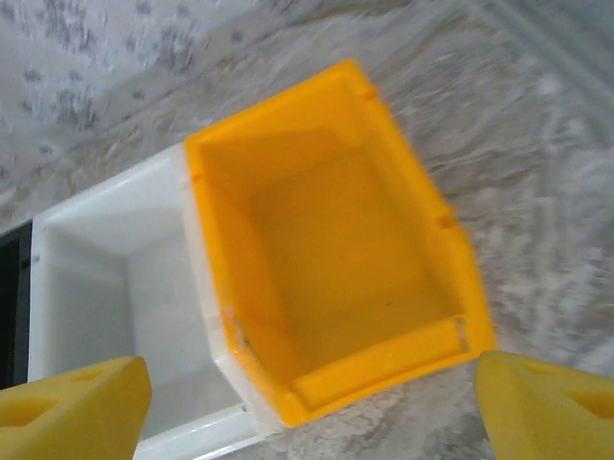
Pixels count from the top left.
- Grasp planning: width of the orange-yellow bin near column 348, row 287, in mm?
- Maybe 121 mm.
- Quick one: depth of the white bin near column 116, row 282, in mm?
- I'd say 300 mm.
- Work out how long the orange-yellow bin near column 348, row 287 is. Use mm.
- 182 mm.
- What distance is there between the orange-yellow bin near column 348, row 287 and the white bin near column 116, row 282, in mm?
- About 188 mm, straight-line.
